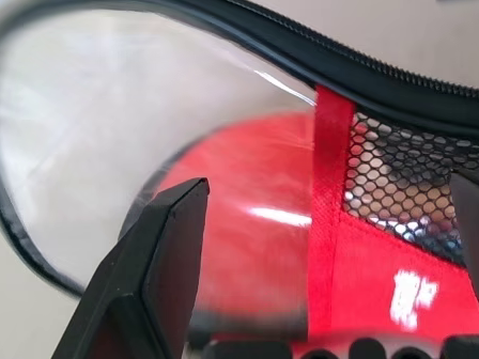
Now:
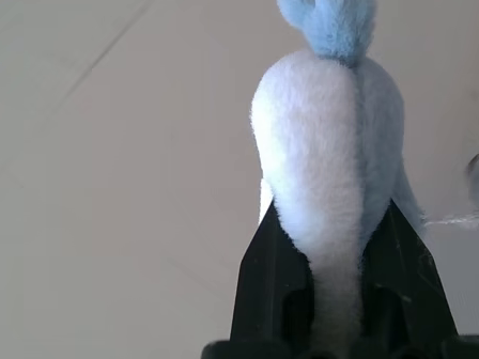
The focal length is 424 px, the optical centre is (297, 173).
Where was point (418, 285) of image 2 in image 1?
on the gripper
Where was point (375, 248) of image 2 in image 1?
on the gripper
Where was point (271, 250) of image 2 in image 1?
on the gripper
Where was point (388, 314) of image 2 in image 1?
on the gripper
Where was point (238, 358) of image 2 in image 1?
on the gripper
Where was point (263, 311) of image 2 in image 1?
on the gripper
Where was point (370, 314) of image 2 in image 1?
on the gripper
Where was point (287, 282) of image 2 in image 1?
on the gripper
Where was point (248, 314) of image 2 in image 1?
on the gripper
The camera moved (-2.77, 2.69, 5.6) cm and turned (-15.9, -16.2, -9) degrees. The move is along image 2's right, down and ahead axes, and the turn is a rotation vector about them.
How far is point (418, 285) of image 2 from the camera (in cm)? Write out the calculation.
Same point in image 1: it moves with the camera, so can't triangulate
Depth ~ 8.1 cm
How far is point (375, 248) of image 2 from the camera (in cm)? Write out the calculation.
Same point in image 1: it moves with the camera, so can't triangulate
Depth ~ 9.2 cm
